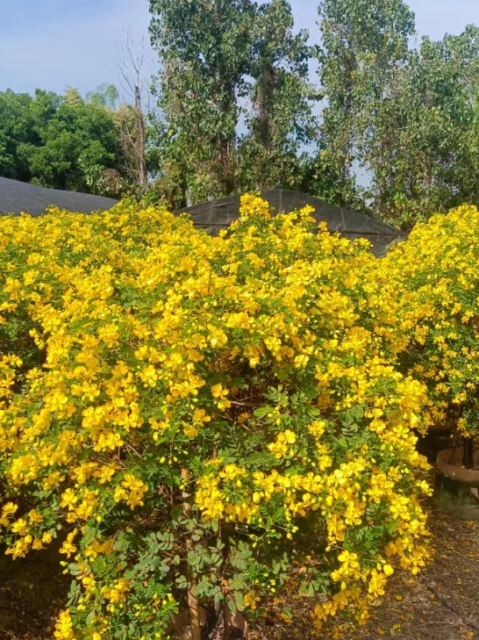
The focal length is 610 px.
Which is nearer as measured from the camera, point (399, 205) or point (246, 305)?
point (246, 305)

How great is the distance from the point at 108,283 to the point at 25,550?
4.28ft

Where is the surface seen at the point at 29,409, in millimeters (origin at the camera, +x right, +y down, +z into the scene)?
(-953, 406, 2722)

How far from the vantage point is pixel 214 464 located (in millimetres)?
2301

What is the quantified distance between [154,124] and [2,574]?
16813 mm

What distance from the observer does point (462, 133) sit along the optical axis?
16.2 metres

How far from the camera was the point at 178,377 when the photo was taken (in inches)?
92.7

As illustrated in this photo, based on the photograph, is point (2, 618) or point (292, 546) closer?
point (292, 546)

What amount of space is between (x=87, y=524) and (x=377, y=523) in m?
1.17

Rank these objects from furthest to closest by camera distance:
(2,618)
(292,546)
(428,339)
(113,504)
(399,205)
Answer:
(399,205), (428,339), (2,618), (292,546), (113,504)

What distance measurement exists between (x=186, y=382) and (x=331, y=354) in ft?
2.29

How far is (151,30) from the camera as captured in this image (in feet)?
58.2

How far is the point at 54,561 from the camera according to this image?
4.20 meters

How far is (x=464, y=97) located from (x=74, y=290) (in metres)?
16.4

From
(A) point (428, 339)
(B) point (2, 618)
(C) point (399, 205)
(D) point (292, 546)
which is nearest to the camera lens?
(D) point (292, 546)

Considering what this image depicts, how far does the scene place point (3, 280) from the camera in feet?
13.0

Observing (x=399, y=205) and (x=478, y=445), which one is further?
(x=399, y=205)

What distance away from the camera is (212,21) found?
56.9 feet

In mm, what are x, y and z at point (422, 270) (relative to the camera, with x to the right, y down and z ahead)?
(1583, -423, 5372)

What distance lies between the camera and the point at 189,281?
253cm

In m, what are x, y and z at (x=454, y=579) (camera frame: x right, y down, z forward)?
(1.59, 1.92, 4.50)

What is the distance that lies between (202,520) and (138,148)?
2151cm

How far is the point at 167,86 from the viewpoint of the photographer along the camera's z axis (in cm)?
1770
